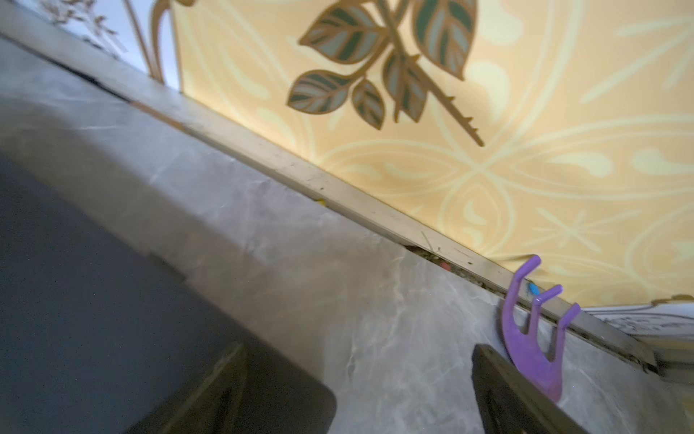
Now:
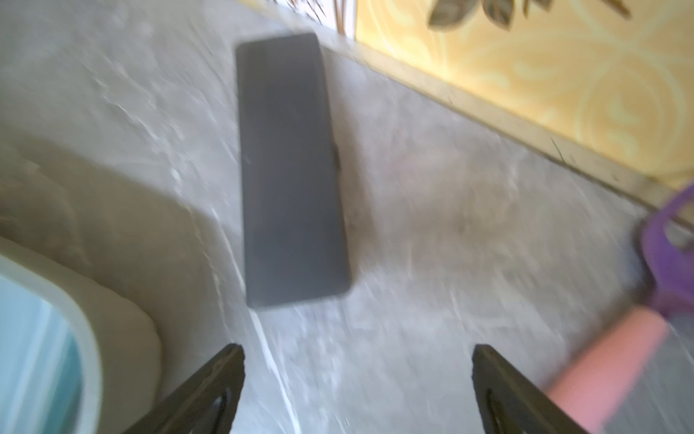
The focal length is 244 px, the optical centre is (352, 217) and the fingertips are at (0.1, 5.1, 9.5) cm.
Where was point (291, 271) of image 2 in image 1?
out of view
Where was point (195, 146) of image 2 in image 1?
out of view
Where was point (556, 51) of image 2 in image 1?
[423, 158]
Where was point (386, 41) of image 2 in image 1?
[232, 107]
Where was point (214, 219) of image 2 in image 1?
out of view
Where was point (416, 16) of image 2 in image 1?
[273, 91]
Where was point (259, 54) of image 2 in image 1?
out of view
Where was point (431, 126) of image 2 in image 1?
[302, 229]
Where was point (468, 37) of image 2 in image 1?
[337, 127]
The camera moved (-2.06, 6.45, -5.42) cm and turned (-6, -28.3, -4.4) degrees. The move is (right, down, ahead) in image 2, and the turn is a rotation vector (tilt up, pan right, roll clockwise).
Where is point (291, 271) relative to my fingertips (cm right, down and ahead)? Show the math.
Match in image 1: out of view, so can't triangulate
Depth by eye ≈ 16.2 cm
Right of the camera ≈ -4.1 cm
Down from the camera ≈ 3.3 cm
From the fingertips = (right, down, depth) - fingertips = (-4.1, 3.3, 16.2) - (0.1, 5.1, 9.5) = (-4.2, -1.8, 6.7) cm
Would the fingertips close on that exact spot? no
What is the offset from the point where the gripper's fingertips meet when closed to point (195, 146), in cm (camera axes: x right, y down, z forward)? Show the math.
Match in image 1: out of view, so can't triangulate
Depth by eye ≈ 21.3 cm
Right of the camera ≈ -13.8 cm
Down from the camera ≈ -5.8 cm
From the fingertips = (right, down, depth) - fingertips = (-13.8, -5.8, 21.3) - (0.1, 5.1, 9.5) = (-13.9, -10.9, 11.8) cm
Would the fingertips close on that exact spot? no
